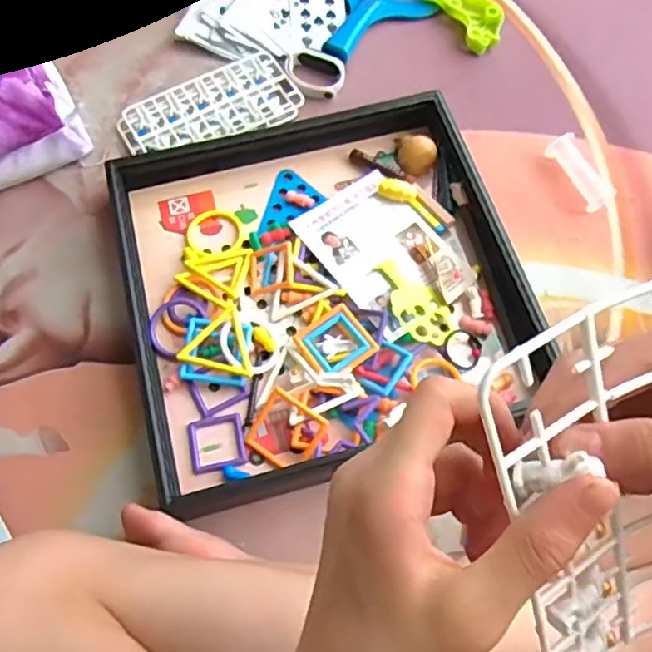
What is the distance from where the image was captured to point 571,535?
0.608ft

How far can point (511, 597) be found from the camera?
0.608 ft

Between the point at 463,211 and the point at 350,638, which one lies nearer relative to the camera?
the point at 350,638

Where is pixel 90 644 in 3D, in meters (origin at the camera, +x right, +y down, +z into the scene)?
(-0.106, 0.144, 0.292)

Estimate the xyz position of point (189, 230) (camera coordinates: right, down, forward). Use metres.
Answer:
(-0.116, -0.081, 0.549)

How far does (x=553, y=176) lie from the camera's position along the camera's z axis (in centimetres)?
57.7

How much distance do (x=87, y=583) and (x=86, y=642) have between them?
0.03 m

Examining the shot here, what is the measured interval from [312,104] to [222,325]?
0.25 m

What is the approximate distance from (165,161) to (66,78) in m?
0.17

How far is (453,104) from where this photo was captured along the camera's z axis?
0.62 m

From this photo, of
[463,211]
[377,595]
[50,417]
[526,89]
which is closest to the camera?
[377,595]

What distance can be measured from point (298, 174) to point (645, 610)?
41.5 cm

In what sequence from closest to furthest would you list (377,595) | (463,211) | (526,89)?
(377,595) → (463,211) → (526,89)

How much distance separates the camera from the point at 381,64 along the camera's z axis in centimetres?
63.7

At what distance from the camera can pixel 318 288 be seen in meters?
0.51

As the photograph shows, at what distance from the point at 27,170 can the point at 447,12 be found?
0.43m

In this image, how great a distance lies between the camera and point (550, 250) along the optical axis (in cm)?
55.0

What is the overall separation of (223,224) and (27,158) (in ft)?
0.58

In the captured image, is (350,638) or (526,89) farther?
(526,89)

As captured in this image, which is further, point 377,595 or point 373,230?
point 373,230

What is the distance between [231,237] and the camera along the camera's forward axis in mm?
550

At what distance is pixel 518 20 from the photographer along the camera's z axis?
0.64 m

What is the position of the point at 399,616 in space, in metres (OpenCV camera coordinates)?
(0.022, 0.086, 0.193)
